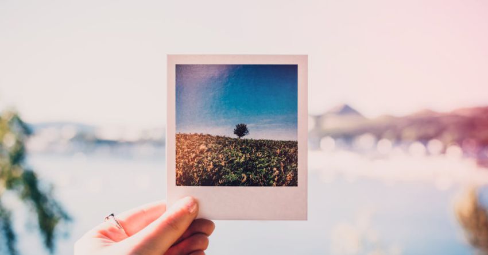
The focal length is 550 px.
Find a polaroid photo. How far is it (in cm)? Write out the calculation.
Position in the image: (238, 135)
Edge pixels: (223, 55), (253, 219)
Size in pixels = sqrt((253 - 223)^2 + (219 - 55)^2) = 167 px
Real size: about 10.8 cm
Depth = focal length * real size / size in pixels = 550 * 10.8 / 167 = 35.6 cm
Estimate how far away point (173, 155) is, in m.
0.355
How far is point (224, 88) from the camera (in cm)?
35.8
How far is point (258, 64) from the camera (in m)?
0.359
